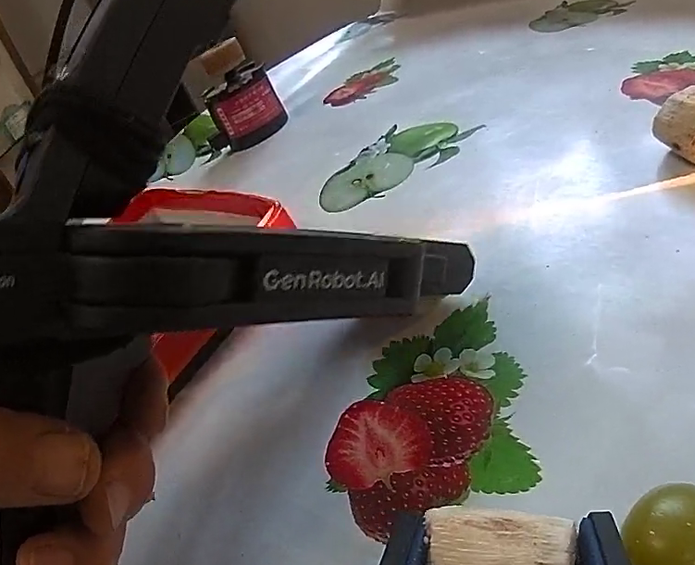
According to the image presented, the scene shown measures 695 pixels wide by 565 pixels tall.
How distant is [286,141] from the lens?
44.9cm

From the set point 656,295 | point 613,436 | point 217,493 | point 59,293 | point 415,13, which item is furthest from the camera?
point 415,13

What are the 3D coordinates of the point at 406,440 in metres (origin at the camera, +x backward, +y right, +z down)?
(-0.179, 0.019, 0.051)

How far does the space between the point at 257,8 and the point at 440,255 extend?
2067 millimetres

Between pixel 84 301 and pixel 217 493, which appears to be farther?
pixel 217 493

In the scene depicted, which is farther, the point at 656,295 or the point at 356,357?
the point at 356,357

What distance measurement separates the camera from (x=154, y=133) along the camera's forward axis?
0.115 meters

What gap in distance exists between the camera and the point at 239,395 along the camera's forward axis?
0.775 feet

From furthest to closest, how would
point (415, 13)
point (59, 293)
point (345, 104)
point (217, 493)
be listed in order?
point (415, 13)
point (345, 104)
point (217, 493)
point (59, 293)

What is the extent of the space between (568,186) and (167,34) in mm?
190

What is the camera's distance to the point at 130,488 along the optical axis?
138mm

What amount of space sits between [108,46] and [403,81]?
14.49 inches

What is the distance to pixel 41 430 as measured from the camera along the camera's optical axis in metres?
0.111

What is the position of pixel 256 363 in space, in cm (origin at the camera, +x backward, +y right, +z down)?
(-24.6, -4.0, 3.4)

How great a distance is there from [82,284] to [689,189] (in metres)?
0.223

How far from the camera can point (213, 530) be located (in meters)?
0.188

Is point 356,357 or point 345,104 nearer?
point 356,357

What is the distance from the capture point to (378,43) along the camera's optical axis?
1.899 ft

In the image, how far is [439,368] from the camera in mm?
195

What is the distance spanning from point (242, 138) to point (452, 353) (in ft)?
1.121

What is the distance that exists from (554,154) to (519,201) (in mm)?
43

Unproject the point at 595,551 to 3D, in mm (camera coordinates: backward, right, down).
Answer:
(-87, 43, 48)

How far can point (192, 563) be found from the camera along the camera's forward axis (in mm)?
182
